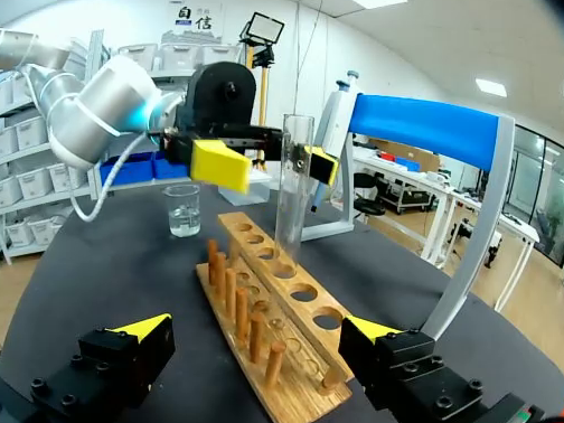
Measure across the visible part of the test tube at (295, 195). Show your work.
Physical span ≈ 2.1 cm
Edges: (279, 194), (308, 196)
Span in pixels = sqrt((308 - 279)^2 + (196 - 194)^2) = 29 px
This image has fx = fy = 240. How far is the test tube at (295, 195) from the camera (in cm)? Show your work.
Depth = focal length * physical span / span in pixels = 240 * 2.1 / 29 = 17.4 cm
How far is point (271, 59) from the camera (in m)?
1.59
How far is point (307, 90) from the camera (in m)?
2.36
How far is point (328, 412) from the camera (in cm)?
15.3
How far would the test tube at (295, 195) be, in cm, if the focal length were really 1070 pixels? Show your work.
Depth = focal length * physical span / span in pixels = 1070 * 2.1 / 29 = 77.5 cm
